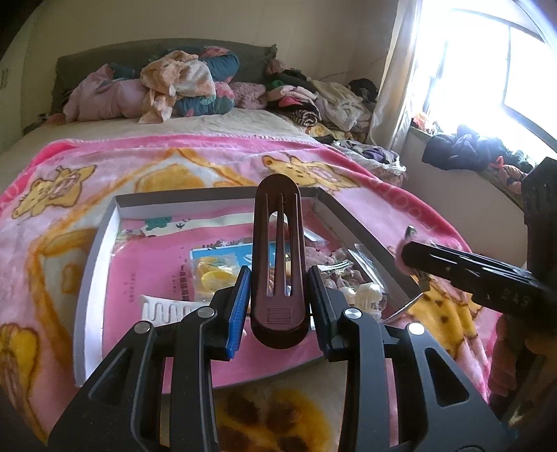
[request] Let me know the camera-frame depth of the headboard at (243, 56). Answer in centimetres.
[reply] 146.7 cm
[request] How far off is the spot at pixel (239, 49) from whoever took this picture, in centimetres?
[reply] 145.5 cm
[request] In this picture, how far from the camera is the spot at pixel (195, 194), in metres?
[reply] 0.264 m
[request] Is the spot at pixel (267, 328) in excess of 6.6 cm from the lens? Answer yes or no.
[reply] yes
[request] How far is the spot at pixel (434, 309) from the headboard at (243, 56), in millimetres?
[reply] 2082 mm
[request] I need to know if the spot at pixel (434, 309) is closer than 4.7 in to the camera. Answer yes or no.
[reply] no
